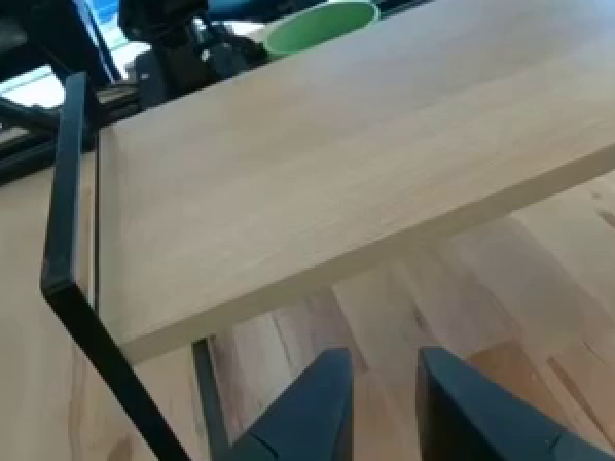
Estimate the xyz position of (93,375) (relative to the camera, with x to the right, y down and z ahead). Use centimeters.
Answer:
(-14.6, 10.0, 45.5)

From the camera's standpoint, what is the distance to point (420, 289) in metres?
0.425

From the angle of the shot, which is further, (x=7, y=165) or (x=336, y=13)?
(x=7, y=165)

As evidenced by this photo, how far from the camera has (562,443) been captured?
0.230 feet

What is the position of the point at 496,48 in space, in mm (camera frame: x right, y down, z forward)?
(93, -89, 329)

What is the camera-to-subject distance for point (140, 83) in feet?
2.569

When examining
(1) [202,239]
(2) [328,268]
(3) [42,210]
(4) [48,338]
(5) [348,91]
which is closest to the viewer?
(2) [328,268]

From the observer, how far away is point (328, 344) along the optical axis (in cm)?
41.1

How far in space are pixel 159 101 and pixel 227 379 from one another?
1.375ft

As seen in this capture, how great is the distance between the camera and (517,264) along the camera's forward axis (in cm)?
41.8

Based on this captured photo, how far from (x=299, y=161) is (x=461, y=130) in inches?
2.81

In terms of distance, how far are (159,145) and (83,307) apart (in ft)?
0.516

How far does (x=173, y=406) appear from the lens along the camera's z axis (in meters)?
0.408

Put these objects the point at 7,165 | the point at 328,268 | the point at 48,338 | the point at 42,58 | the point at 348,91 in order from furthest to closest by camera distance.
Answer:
the point at 42,58 → the point at 7,165 → the point at 48,338 → the point at 348,91 → the point at 328,268

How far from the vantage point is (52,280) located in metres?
0.211

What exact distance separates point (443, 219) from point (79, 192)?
140 mm

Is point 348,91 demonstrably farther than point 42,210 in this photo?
No

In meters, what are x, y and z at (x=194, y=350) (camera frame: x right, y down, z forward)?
(-0.075, 0.080, 0.441)

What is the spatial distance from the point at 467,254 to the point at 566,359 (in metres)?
0.108

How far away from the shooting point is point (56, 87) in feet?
3.389

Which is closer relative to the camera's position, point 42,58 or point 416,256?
point 416,256

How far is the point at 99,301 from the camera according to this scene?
255 millimetres

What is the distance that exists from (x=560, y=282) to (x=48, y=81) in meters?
0.906
